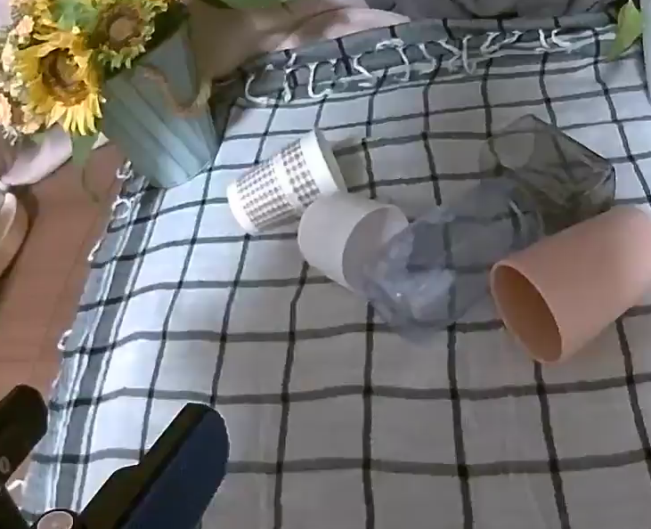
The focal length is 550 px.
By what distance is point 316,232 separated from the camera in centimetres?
39.8

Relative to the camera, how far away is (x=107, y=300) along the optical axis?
1.665ft

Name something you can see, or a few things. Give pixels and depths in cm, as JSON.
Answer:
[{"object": "patterned white cup", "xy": [284, 182], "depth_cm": 45.1}, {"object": "pink cup", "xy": [578, 284], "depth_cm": 28.9}, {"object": "checked cloth", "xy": [444, 484], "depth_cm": 30.4}, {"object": "sunflower pot", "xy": [159, 119], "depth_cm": 52.2}]

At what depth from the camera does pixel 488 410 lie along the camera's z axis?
1.064ft

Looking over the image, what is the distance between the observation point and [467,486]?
0.299m

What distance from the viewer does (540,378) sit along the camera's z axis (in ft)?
1.070

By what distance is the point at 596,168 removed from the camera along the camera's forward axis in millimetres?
355

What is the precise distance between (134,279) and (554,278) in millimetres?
388

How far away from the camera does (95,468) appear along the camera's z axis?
0.392 metres

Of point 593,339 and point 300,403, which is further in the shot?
point 300,403

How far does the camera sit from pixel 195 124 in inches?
22.10

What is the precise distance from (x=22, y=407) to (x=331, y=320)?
27.5 cm

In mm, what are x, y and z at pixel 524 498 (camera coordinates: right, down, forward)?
(109, 137, 282)

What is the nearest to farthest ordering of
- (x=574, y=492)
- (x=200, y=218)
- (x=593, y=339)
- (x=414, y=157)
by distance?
(x=574, y=492), (x=593, y=339), (x=414, y=157), (x=200, y=218)

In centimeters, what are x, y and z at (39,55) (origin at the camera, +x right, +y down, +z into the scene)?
(-24.5, -16.4, 38.7)

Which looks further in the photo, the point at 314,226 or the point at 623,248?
the point at 314,226

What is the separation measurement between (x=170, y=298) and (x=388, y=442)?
0.797 ft

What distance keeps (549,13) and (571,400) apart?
1.399 ft
